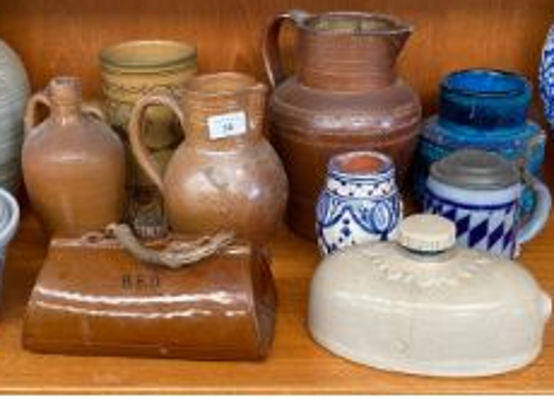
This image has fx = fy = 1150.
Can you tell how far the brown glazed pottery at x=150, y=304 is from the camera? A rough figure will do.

100 centimeters

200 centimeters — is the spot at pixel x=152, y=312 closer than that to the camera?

Yes

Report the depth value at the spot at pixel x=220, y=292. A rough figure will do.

99 centimeters

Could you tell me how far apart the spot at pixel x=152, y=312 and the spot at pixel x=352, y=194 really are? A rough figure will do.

21 centimeters

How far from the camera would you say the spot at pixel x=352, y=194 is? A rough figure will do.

106 centimeters

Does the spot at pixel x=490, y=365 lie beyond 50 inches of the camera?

No

